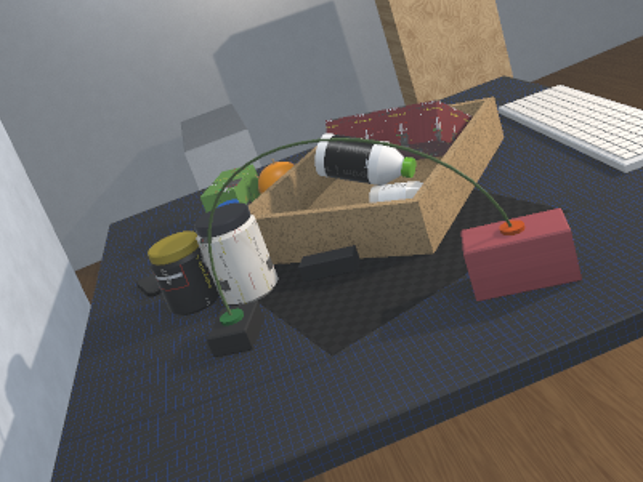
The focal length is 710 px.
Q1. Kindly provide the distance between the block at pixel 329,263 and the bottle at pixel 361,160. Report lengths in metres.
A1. ~0.192 m

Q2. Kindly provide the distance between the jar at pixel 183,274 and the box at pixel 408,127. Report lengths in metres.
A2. ~0.408 m

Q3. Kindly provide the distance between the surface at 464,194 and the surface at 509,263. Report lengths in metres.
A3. ~0.289 m

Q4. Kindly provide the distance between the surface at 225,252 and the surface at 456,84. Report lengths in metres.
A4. ~1.695 m

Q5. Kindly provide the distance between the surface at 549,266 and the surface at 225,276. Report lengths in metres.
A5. ~0.409 m

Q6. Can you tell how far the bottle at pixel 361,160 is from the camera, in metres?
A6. ~1.054 m

